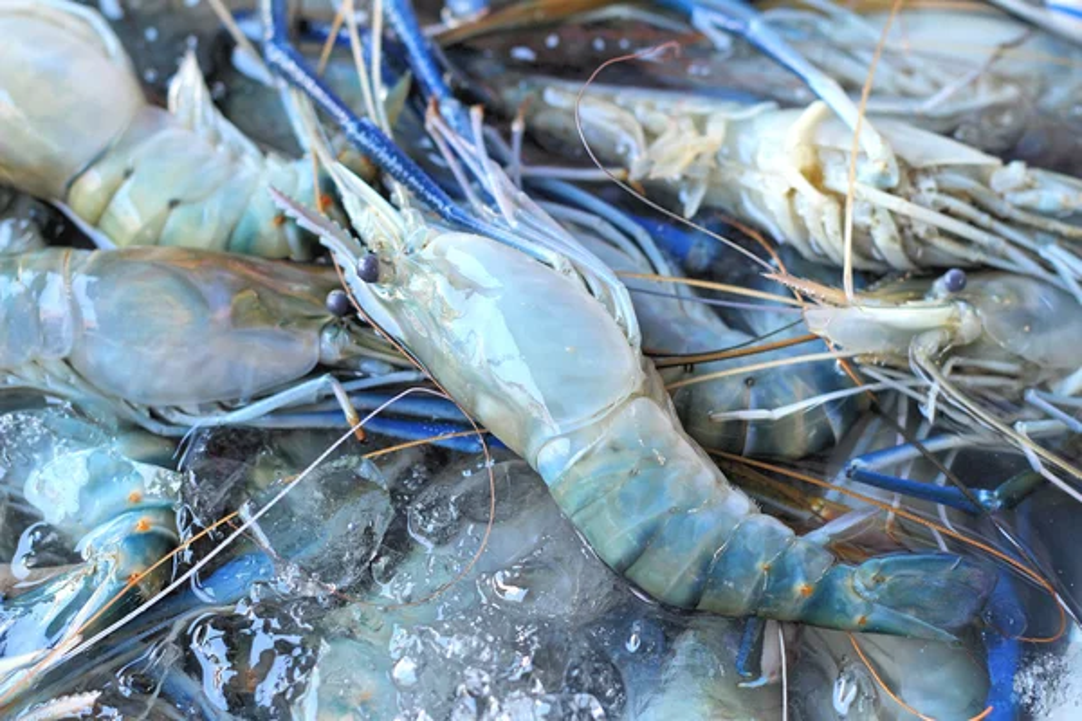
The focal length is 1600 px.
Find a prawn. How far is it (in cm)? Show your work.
Position in the image: (601, 413)
Edges: (271, 35), (947, 635)
Size in the image = sqrt((947 - 271)^2 + (635 - 35)^2) = 904 px
Real size: about 21.0 cm
Distance from the camera = focal length * real size / size in the image = 1600 * 21.0 / 904 = 37.2 cm
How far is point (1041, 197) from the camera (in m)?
0.41
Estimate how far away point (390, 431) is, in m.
0.40
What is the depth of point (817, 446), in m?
0.41
